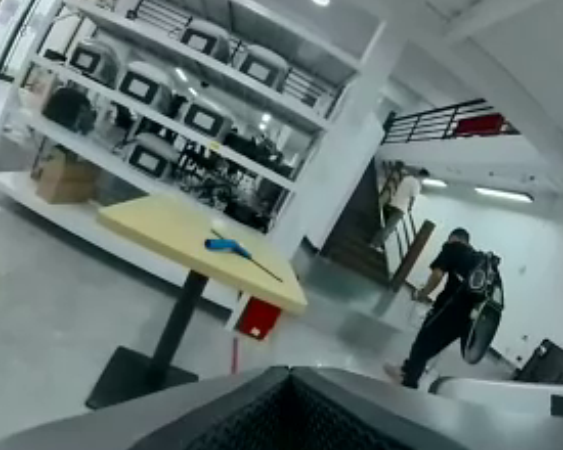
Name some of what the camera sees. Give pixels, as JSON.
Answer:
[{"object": "person", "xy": [455, 301]}]

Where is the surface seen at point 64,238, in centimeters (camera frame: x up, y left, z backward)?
(-9.6, 147.1, -184.4)

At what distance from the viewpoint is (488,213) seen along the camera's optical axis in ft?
15.655

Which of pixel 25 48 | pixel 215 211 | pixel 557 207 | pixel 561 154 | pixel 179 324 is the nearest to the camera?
pixel 179 324

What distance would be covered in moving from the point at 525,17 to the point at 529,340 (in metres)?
3.595

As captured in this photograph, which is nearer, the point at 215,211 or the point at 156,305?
the point at 156,305

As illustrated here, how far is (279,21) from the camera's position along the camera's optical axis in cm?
162.5

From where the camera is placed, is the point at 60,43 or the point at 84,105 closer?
the point at 84,105

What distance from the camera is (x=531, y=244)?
377.5cm

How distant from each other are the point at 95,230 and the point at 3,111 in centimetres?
101.6

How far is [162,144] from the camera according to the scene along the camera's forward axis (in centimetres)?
190.8

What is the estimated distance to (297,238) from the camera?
2.314 meters

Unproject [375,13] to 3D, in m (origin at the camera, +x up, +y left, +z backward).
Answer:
(1.826, -0.814, -2.280)

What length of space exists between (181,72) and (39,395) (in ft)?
7.432

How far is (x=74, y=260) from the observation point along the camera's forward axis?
1.679m

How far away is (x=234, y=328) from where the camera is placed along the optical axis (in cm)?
194.7

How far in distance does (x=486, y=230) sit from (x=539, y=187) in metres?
1.125

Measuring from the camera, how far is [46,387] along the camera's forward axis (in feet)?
2.818
